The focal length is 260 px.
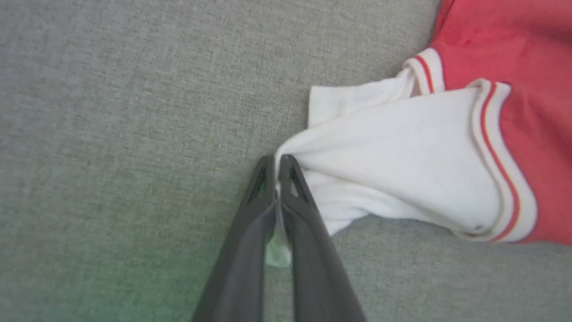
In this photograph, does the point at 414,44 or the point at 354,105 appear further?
the point at 414,44

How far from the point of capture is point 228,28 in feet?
0.371

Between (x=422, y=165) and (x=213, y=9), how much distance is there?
0.379 feet

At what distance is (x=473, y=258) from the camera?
13.3 centimetres

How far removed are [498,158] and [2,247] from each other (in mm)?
200

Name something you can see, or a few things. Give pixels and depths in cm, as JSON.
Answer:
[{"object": "cloth", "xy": [278, 168], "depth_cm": 10.2}]

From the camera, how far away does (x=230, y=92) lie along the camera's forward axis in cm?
10.8

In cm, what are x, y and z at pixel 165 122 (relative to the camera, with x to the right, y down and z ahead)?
(-4.7, -1.5, 9.8)

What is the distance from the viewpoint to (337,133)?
110 mm

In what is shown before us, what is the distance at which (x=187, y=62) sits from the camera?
0.344ft

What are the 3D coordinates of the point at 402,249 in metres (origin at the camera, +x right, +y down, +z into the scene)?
(0.052, 0.039, 0.123)

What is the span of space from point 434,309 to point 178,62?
156 mm

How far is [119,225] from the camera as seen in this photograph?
0.089 metres

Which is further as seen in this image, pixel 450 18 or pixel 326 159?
pixel 450 18

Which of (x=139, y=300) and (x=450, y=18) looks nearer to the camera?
(x=139, y=300)

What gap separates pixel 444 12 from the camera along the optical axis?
5.71 inches

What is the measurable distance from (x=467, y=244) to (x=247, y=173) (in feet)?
0.370

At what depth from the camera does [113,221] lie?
0.089m
